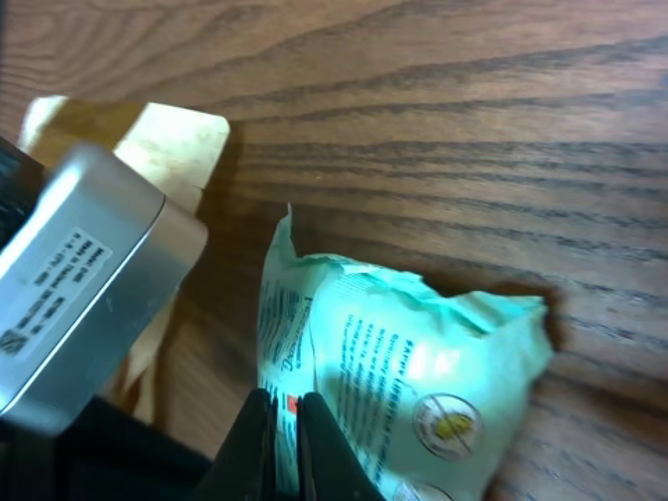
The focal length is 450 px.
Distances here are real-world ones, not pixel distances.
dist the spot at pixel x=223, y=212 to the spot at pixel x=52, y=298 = 11 centimeters
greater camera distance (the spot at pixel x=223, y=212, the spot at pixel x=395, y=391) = The spot at pixel x=223, y=212
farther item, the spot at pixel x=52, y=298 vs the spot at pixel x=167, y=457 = The spot at pixel x=167, y=457
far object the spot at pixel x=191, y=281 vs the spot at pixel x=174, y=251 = The spot at pixel x=191, y=281
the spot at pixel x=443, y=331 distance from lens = 9 centimeters
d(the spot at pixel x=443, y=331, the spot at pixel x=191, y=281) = 12 centimeters
